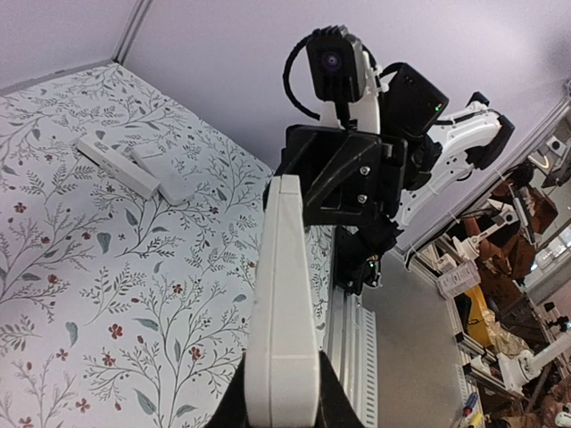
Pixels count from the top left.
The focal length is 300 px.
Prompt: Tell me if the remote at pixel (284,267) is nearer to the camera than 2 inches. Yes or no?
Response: No

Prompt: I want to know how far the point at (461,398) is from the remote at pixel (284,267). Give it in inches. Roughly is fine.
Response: 31

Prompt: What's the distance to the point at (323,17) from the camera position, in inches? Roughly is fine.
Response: 24

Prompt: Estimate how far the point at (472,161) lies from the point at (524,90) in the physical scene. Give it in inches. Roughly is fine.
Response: 15

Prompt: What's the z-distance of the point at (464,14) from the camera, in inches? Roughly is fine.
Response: 21

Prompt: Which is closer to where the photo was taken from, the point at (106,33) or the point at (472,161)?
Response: point at (472,161)

